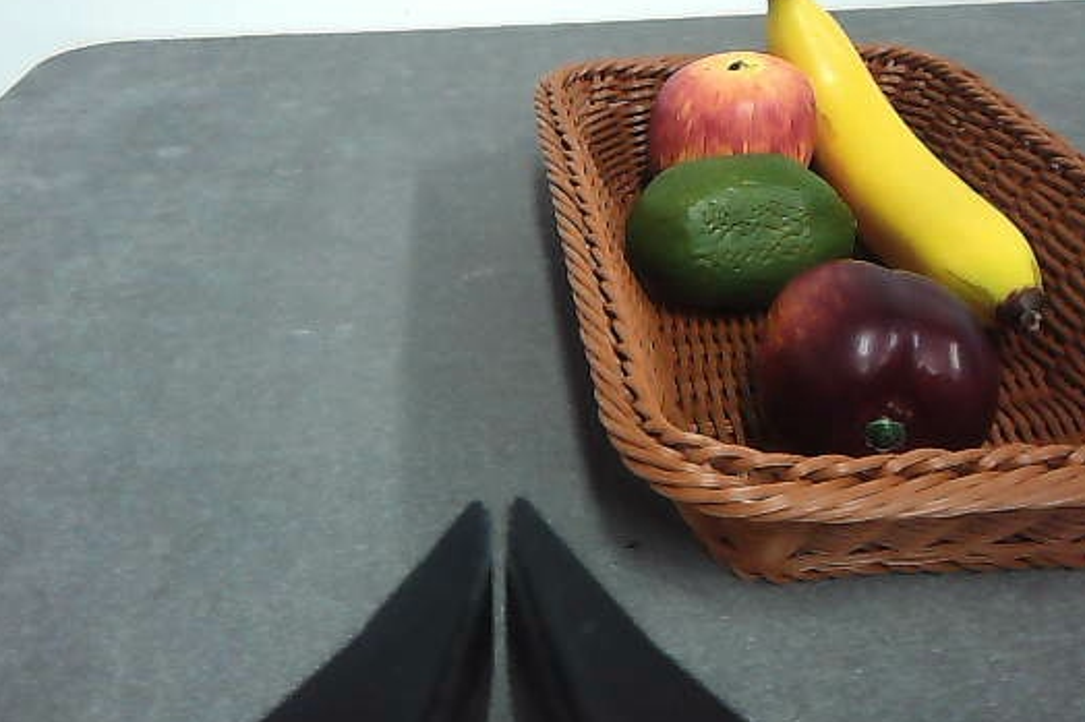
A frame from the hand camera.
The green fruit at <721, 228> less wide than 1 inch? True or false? False.
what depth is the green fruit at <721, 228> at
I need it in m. ~0.327 meters.
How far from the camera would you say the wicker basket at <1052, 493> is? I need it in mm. ~206 millimeters.
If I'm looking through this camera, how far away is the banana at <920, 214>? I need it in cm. ~34.2 centimeters.
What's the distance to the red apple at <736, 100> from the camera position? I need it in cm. ~37.1 centimeters.
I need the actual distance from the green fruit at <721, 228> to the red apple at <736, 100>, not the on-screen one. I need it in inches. ~2.8 inches.
